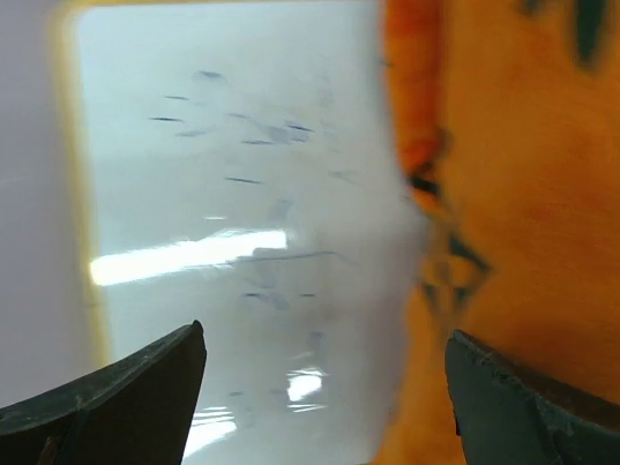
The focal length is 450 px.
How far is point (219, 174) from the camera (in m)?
0.264
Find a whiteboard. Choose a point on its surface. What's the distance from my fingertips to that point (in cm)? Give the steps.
Where the fingertips would meet: at (322, 337), depth ≈ 14.9 cm
Whiteboard: at (249, 208), depth ≈ 26.7 cm
Ahead = object depth − fingertip depth = 26.7 − 14.9 = 11.8 cm
Right of the fingertips ≈ -4.4 cm
Down from the fingertips ≈ -6.1 cm
Straight-line distance = √(ahead² + right² + down²) = √(11.8² + (-4.4)² + (-6.1)²) = 14.0 cm
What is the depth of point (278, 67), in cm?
26.7
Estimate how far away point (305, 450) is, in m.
0.276
